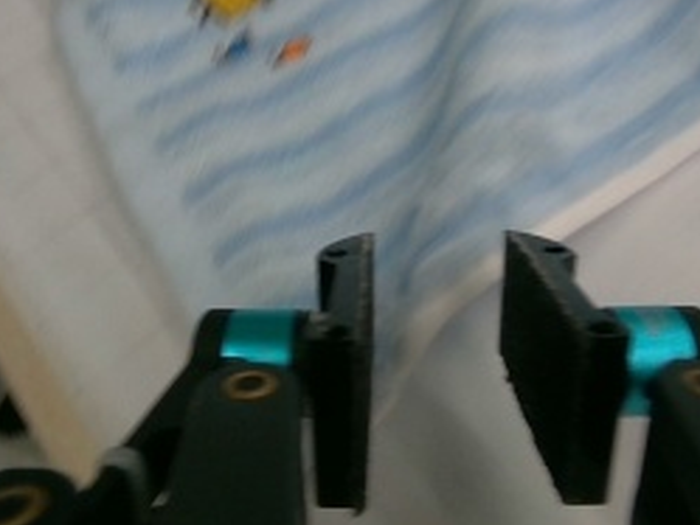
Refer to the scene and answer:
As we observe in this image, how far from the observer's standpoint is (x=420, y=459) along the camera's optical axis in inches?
4.54

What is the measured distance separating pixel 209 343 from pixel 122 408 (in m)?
0.060

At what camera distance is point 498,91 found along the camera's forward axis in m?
0.148

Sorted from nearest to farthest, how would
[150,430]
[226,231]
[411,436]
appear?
[150,430]
[411,436]
[226,231]

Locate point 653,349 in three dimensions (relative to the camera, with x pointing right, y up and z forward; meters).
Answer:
(0.037, -0.011, 0.072)

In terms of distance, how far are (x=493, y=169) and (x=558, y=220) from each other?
18mm

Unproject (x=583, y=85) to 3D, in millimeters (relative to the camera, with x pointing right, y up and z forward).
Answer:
(59, 45, 151)

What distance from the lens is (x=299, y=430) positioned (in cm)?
6.1

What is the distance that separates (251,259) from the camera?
0.462ft

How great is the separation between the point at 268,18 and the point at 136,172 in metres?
0.060

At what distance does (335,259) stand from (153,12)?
132 mm

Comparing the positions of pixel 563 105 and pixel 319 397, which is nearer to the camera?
pixel 319 397

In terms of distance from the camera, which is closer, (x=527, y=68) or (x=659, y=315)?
(x=659, y=315)

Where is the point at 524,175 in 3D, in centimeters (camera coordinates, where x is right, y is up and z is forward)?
(4.0, 2.0, 13.7)

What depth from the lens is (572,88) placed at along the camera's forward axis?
15.1 centimetres

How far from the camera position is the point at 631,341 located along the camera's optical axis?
0.070m

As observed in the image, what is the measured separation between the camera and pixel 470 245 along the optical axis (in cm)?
11.7

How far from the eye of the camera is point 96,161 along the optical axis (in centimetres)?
16.1

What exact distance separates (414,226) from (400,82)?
0.048 meters

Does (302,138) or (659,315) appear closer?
(659,315)

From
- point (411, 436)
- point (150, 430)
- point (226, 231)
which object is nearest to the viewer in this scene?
point (150, 430)

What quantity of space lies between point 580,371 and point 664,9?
0.438 ft

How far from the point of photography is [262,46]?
173 mm
